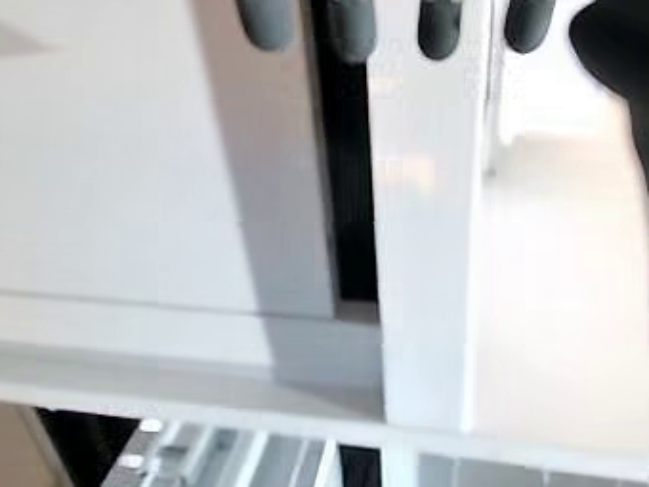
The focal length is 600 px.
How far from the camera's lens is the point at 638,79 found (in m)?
0.055

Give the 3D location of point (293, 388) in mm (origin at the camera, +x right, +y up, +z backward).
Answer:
(-18, -88, -374)

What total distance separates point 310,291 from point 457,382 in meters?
0.091

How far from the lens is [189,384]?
387mm

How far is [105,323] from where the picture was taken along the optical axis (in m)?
0.382

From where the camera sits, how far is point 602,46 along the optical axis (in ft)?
0.195

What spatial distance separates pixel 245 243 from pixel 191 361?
0.109 metres

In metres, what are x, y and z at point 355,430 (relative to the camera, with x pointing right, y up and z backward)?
(0.019, -0.109, -0.353)

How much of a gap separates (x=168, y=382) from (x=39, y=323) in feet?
0.277

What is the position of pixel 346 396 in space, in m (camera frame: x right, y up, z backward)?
(0.014, -0.091, -0.363)

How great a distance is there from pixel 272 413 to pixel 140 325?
9.4cm

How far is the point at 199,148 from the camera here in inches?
11.18

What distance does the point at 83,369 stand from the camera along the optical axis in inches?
15.92

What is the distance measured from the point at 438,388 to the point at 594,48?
0.274 metres

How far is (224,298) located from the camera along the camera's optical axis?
344mm

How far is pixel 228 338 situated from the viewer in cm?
36.5

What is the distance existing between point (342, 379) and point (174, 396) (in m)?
0.102

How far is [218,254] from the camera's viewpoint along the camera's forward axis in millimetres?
324
